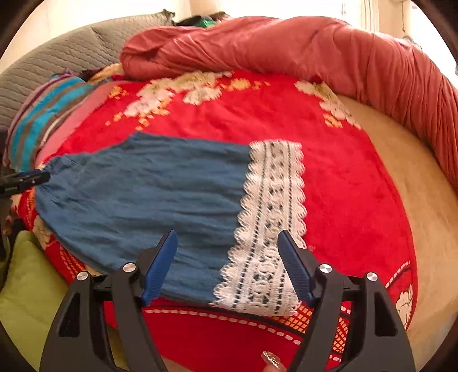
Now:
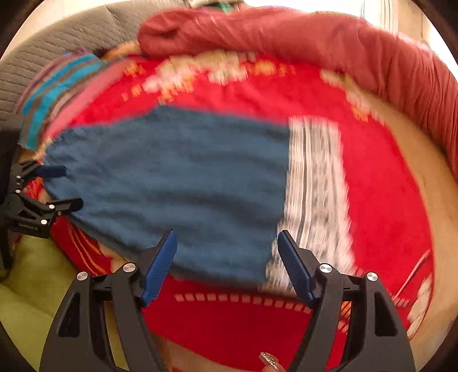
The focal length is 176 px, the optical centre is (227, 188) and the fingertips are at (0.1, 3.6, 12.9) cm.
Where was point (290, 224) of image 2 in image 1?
[242, 248]
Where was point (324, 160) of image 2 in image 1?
[282, 180]
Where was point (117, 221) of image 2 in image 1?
[97, 245]
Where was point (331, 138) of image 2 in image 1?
[292, 155]
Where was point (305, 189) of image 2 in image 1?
[260, 212]
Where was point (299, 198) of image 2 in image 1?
[253, 221]
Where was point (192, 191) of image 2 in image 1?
[159, 218]
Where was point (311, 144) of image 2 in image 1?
[270, 164]
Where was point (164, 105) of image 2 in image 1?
[142, 129]
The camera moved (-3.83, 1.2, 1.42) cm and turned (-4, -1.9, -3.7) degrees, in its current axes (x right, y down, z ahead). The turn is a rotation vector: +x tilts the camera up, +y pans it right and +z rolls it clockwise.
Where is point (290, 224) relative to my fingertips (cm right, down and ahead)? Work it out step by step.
Match in image 1: (242, 248)
Lens distortion: small
Corrected for the turn = (242, 248) rotated by (4, 1.9, 3.7) degrees = (244, 236)
Shift in x = 244 − 290 = -46 px
Pixels from centre = 244 − 227 = 17 px
Depth = (focal length × move right − pixels from centre × move ahead) ÷ shift = (176 × (-3.83) − 17 × 1.42) ÷ (-46) = (-674.08 − 24.14) ÷ (-46) = -698.22 ÷ (-46) = 15.2 cm
Right of the camera ≈ 5.8 cm
Down from the camera ≈ 3.3 cm
From the fingertips = (right, down, depth) − fingertips = (5.8, 3.3, 15.2) − (0.1, 3.6, 12.9) = (5.7, -0.3, 2.3) cm
Would closing now pinch that exact spot? no
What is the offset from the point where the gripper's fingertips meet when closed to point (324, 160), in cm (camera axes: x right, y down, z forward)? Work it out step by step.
Match in image 1: (282, 180)
Lens distortion: too large to triangulate
Estimated depth ≈ 17.4 cm
Right of the camera ≈ 10.9 cm
Down from the camera ≈ -3.1 cm
From the fingertips = (right, down, depth) − fingertips = (10.9, -3.1, 17.4) − (0.1, 3.6, 12.9) = (10.8, -6.7, 4.5) cm
Would closing now pinch that exact spot? no
